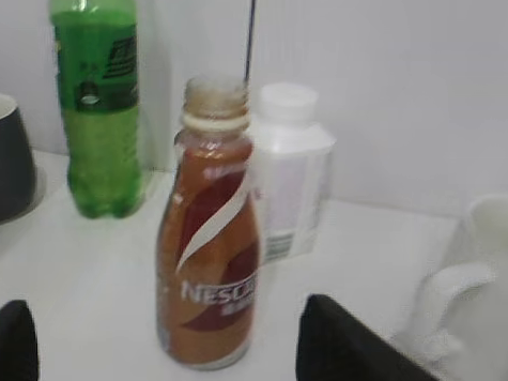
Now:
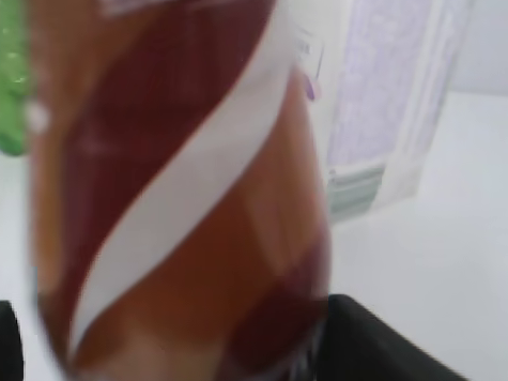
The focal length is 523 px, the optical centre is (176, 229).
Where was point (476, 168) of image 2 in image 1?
[393, 224]
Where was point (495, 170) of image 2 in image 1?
[404, 226]
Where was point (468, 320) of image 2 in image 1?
[373, 296]
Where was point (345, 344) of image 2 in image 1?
on the gripper
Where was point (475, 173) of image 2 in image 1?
[392, 227]
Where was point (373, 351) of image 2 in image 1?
on the gripper
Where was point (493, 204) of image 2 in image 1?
[398, 243]
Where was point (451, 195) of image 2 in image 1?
[377, 237]
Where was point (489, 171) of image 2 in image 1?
[400, 226]
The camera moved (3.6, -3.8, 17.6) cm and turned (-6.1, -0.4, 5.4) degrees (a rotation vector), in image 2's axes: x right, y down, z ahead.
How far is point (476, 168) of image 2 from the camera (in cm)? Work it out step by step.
Match in image 1: (393, 224)
Lens distortion: small
Without the rotation = (393, 224) rotated by (6.1, 0.4, -5.4) degrees = (395, 147)
Shift in x = 395 − 476 = -81 px
Pixels from centre = 395 − 176 = 219 px
Depth = (focal length × move right − pixels from centre × move ahead) / shift = (523 × 3.6 − 219 × 17.6) / (-81) = (1882.8 − 3854.4) / (-81) = -1971.6 / (-81) = 24.3 cm
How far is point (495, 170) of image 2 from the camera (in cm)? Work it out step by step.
Match in image 1: (404, 226)
Lens distortion: small
Without the rotation = (404, 226) rotated by (6.1, 0.4, -5.4) degrees = (406, 148)
Shift in x = 406 − 495 = -89 px
Pixels from centre = 406 − 176 = 230 px
Depth = (focal length × move right − pixels from centre × move ahead) / shift = (523 × 3.6 − 230 × 17.6) / (-89) = (1882.8 − 4048) / (-89) = -2165.2 / (-89) = 24.3 cm
